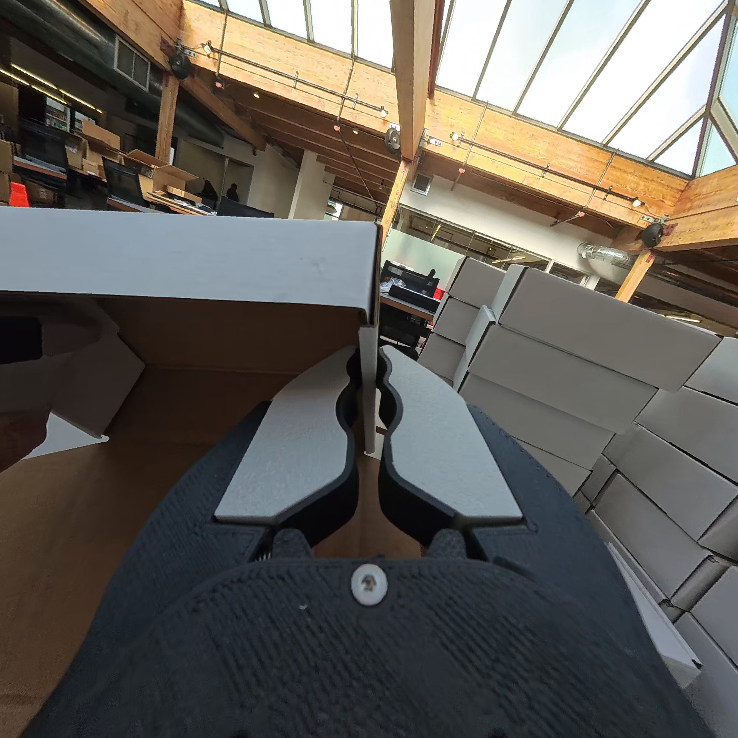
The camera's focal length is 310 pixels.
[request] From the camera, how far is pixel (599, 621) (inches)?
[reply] Around 1.9 inches
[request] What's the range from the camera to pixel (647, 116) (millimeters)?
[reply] Around 4873 millimeters
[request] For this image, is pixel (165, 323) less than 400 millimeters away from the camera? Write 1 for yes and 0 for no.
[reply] 1
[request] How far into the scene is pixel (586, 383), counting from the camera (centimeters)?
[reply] Around 28.2 centimeters
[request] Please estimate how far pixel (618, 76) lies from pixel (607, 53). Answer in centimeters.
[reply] Around 40.2 centimeters
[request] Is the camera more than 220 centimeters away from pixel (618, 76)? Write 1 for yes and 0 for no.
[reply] 1
